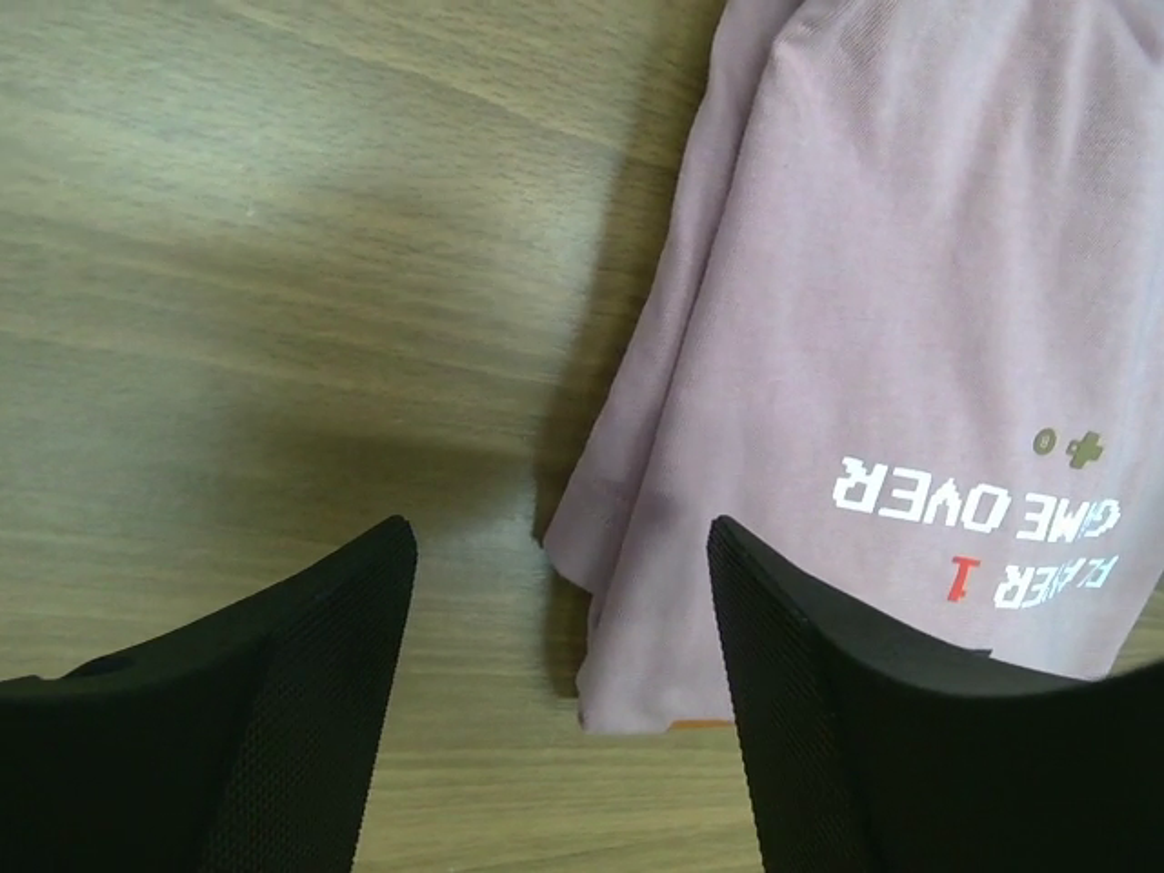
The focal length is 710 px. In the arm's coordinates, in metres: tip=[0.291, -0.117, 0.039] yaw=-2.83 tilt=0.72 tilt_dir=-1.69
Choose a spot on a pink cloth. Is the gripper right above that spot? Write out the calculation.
Pink cloth: at (895, 362)
Where the gripper would land: (521, 483)
Gap right in the picture ≈ 0.087 m
Gap up in the picture ≈ 0.030 m
Picture right, in the arm's axes = (cos(yaw), sin(yaw)) = (cos(-2.83), sin(-2.83)) = (-0.952, -0.307)
Picture up, in the arm's axes = (-sin(yaw), cos(yaw)) = (0.307, -0.952)
Move = gap right × picture right + gap up × picture up = 0.087 × (-0.952, -0.307) + 0.030 × (0.307, -0.952) = (-0.074, -0.055) m
New position = tip + move = (0.291, -0.117) + (-0.074, -0.055) = (0.217, -0.172) m
Length of the move = √((-0.074)² + (-0.055)²) = 0.092 m
Lined up (within 0.02 m)? 0.092 ≥ 0.02, so no
